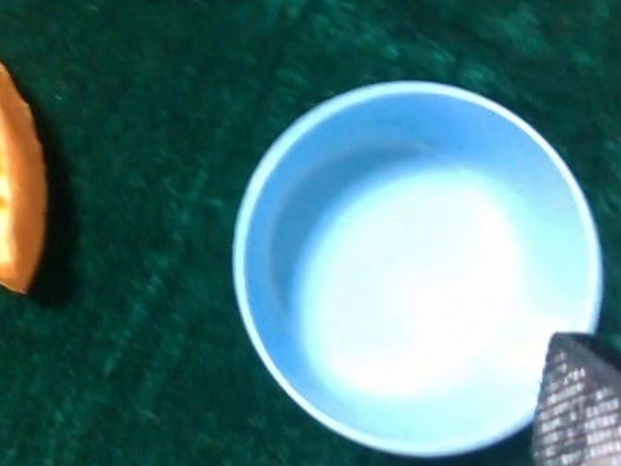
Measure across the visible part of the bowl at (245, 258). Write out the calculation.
Real size ≈ 11.4 cm
Opposite edges: (311, 415), (515, 115)
Apparent size = √((515 - 311)² + (415 - 115)²) = 363 px
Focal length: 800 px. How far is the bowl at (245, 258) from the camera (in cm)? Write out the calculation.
Depth = focal length · real size / apparent size = 800 · 11.4 / 363 = 25.1 cm
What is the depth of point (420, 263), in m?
0.31
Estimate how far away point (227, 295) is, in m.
0.31
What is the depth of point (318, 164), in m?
0.30
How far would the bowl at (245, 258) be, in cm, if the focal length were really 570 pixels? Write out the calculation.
Depth = focal length · real size / apparent size = 570 · 11.4 / 363 = 17.9 cm
